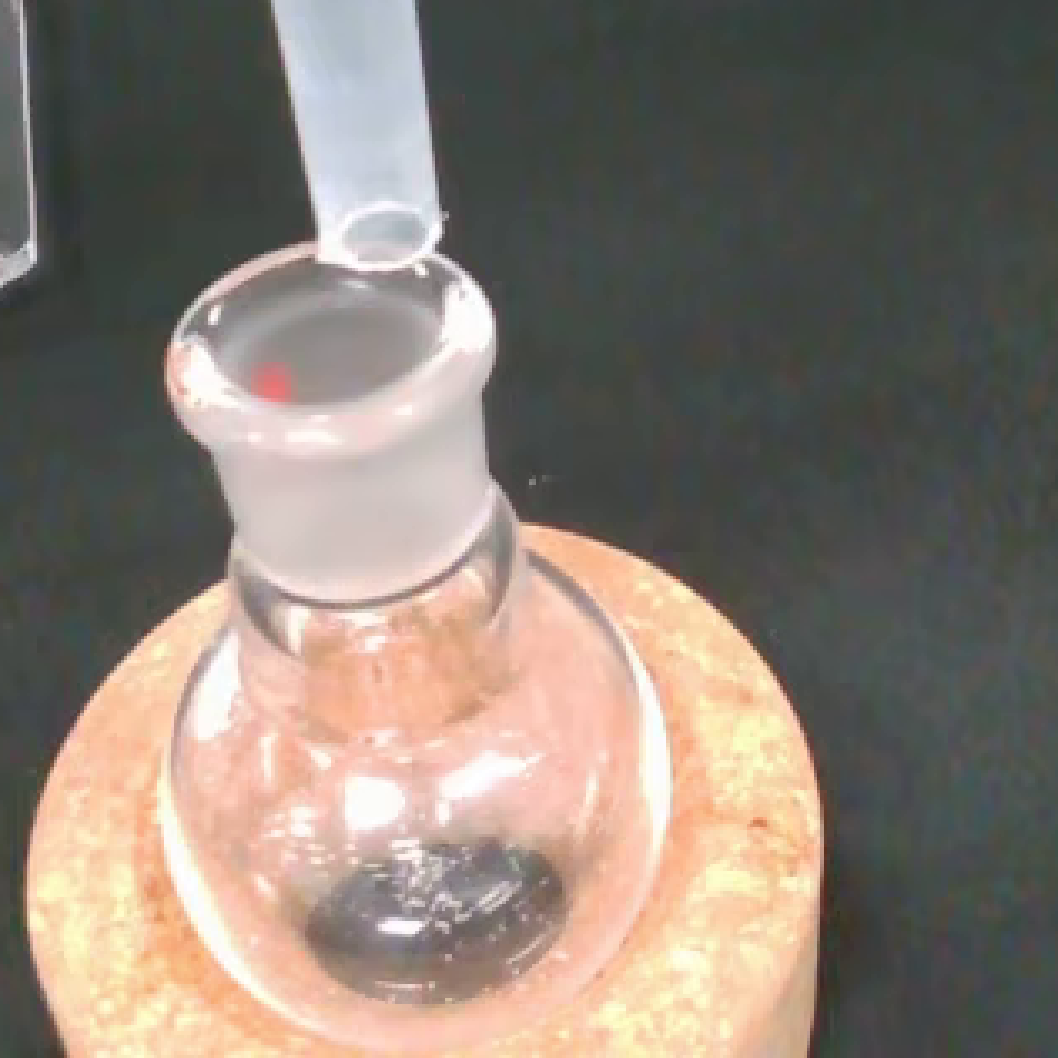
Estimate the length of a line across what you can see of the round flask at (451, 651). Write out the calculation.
True span ≈ 4.1 cm
Opposite edges: (209, 646), (634, 655)
Span in the image = √((634 - 209)² + (655 - 646)²) = 425 px
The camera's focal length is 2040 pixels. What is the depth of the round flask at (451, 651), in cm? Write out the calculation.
Distance = focal length × true span / span in the image = 2040 × 4.1 / 425 = 19.7 cm
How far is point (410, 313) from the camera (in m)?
0.171
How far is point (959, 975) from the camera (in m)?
0.220
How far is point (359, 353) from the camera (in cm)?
16.9
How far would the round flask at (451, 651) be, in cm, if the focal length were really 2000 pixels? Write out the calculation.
Distance = focal length × true span / span in the image = 2000 × 4.1 / 425 = 19.3 cm
